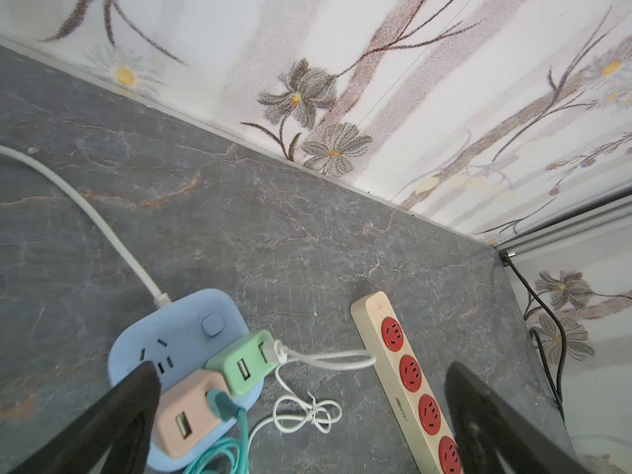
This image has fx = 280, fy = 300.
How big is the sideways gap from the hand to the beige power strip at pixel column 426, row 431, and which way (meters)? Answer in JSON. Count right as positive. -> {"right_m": 0.135}
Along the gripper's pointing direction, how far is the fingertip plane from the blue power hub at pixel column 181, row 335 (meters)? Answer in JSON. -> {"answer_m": 0.092}
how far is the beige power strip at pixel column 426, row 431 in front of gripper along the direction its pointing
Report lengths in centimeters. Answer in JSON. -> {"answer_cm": 11.4}
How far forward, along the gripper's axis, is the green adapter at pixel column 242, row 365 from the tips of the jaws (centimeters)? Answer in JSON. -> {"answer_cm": 6.3}
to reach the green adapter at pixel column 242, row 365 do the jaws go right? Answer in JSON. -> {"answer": false}
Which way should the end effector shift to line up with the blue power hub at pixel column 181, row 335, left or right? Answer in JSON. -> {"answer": "left"}
